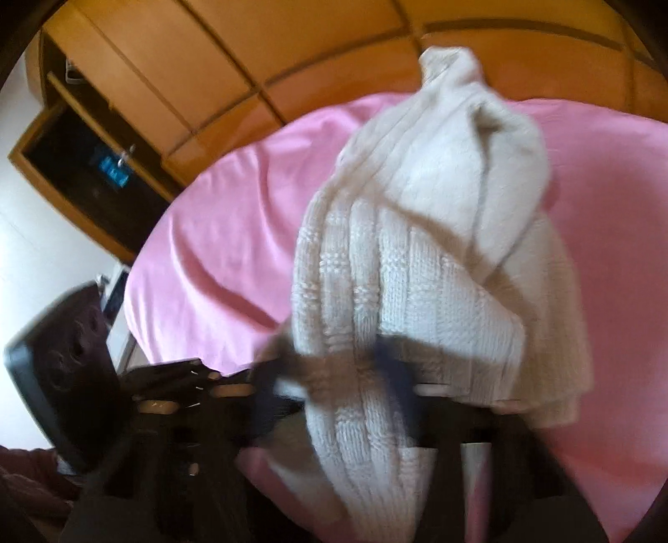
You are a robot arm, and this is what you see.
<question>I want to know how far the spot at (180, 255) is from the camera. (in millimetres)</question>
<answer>442</answer>
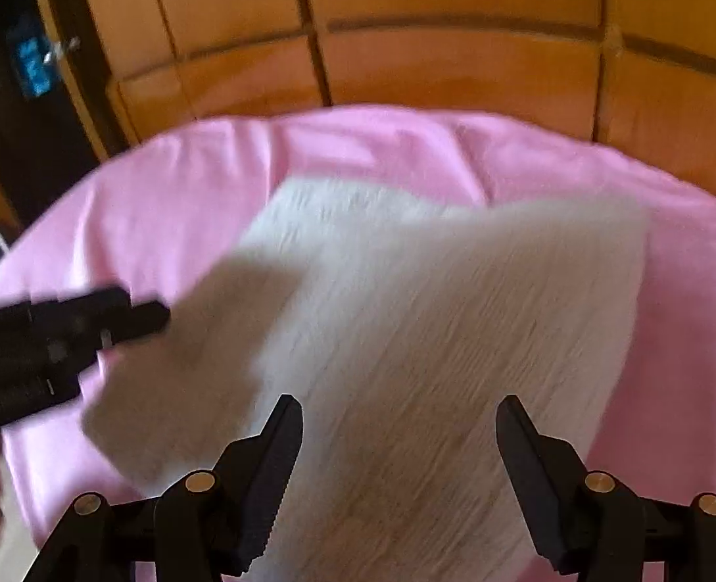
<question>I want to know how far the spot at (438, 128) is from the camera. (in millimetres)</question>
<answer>412</answer>
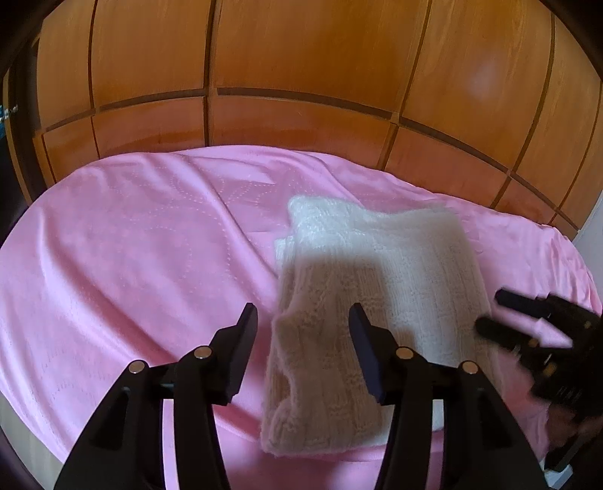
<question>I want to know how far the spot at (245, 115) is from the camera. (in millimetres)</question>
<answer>407</answer>
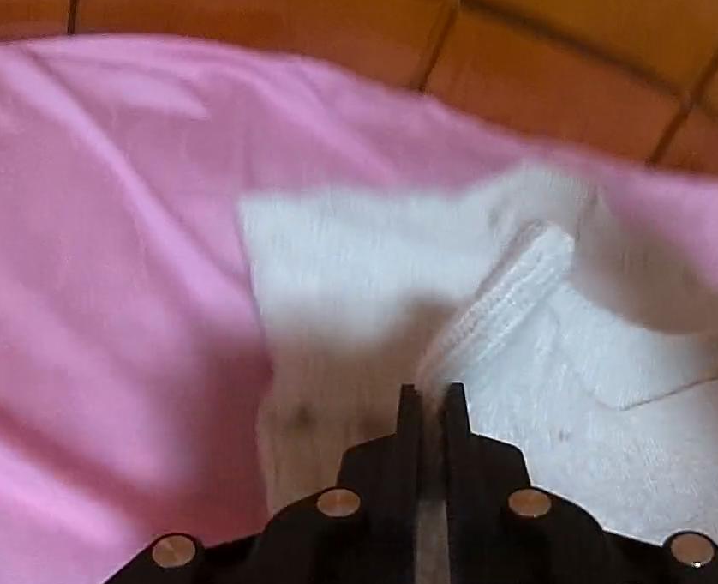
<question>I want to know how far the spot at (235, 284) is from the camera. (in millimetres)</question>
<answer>299</answer>
